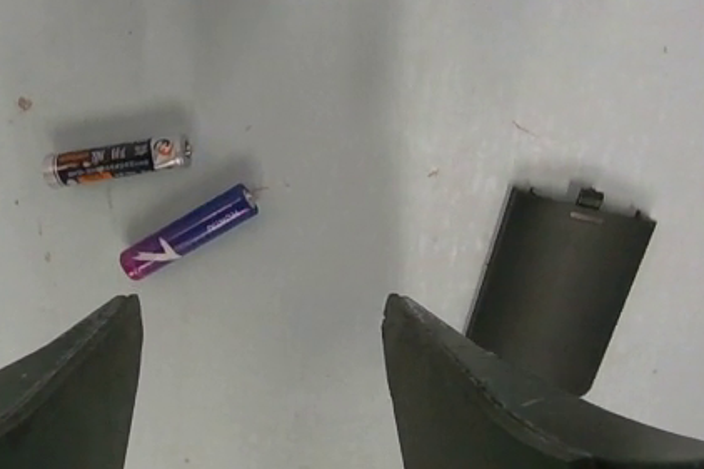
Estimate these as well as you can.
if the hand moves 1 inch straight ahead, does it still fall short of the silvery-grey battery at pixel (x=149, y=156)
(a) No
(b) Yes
b
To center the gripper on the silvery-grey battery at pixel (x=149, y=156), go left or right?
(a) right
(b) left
b
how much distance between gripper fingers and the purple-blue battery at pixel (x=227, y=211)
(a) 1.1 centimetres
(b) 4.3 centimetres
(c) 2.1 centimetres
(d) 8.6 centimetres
b
